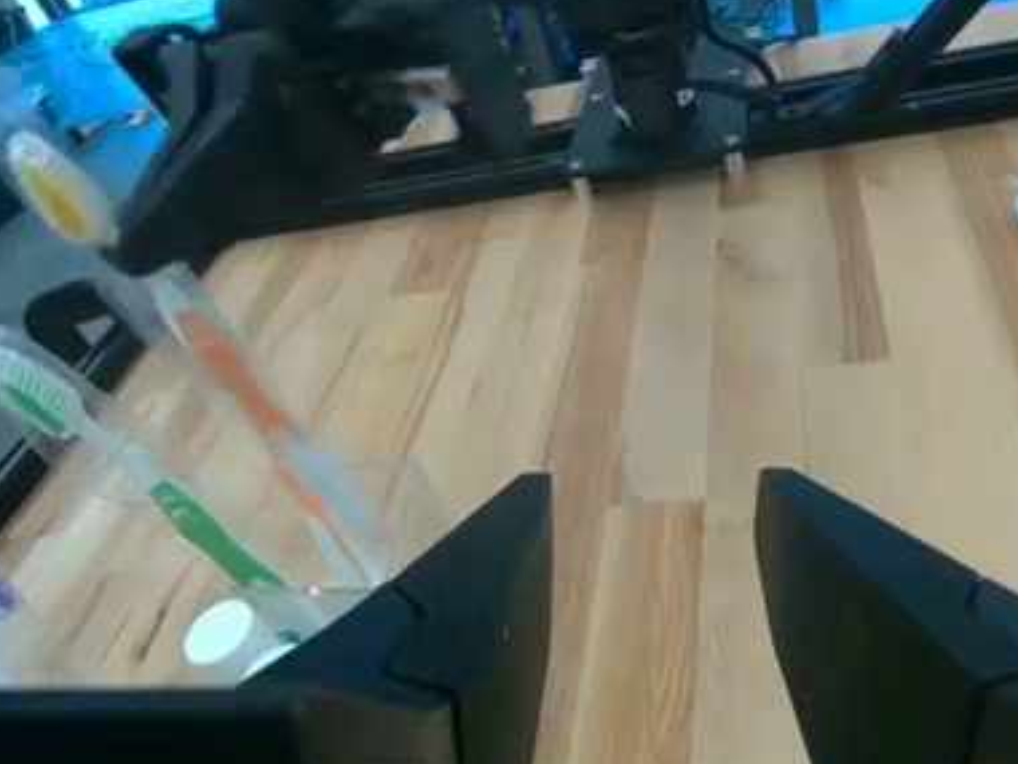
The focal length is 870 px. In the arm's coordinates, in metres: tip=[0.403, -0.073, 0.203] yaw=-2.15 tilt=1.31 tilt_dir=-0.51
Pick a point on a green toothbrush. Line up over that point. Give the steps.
Green toothbrush: at (28, 387)
Where the gripper would land: below the image
Error right in the image ≈ -0.181 m
Error up in the image ≈ 0.114 m
Image right, in the arm's axes = (cos(yaw), sin(yaw)) = (cos(-2.15), sin(-2.15)) = (-0.547, -0.837)
Image up, in the arm's axes = (-sin(yaw), cos(yaw)) = (0.837, -0.547)
Move = error right × image right + error up × image up = -0.181 × (-0.547, -0.837) + 0.114 × (0.837, -0.547) = (0.194, 0.089) m
Target = tip + move = (0.403, -0.073) + (0.194, 0.089) = (0.597, 0.016) m
Length of the move = √(0.194² + 0.089²) = 0.213 m
Already lined up (within 0.02 m)? 0.213 ≥ 0.02, so no
